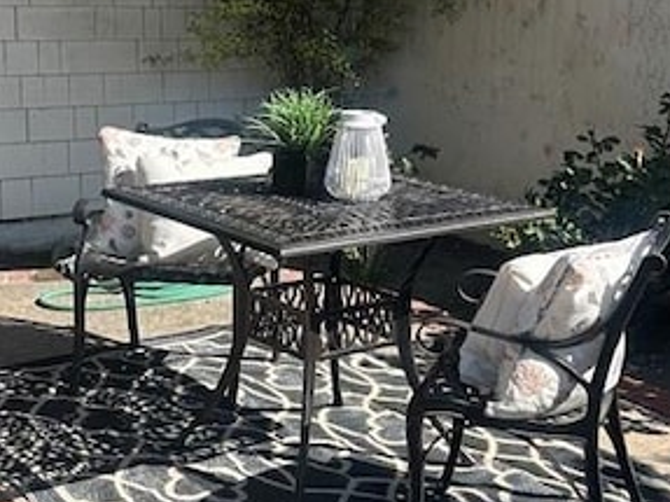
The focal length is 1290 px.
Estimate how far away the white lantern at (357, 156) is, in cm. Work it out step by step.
Opposite edges: (357, 109), (357, 202)
Actual span ≈ 30.0 cm
Apparent span = 202 - 109 = 93 px
Depth = focal length · actual span / apparent span = 1290 · 30.0 / 93 = 416.1 cm
